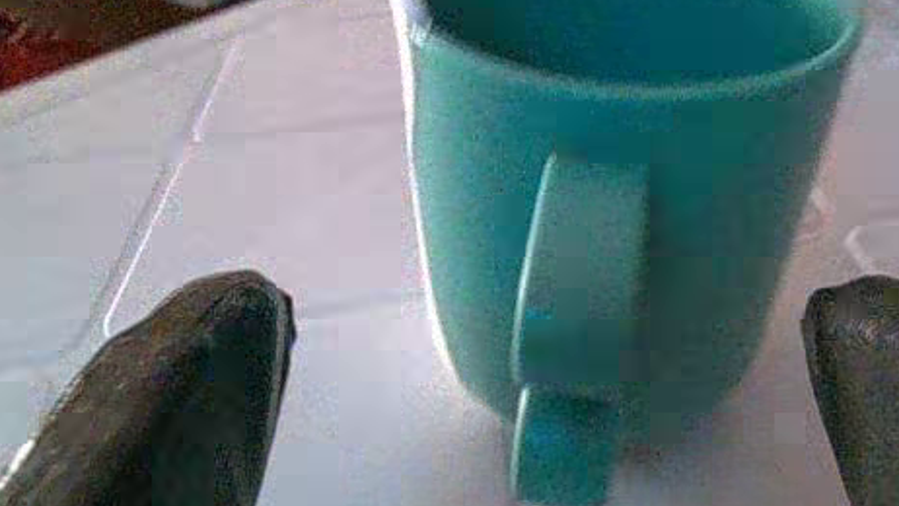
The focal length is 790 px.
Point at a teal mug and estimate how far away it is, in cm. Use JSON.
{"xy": [623, 92], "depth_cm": 10.5}
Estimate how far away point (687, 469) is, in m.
0.164
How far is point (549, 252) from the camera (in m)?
0.104
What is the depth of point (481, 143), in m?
0.116
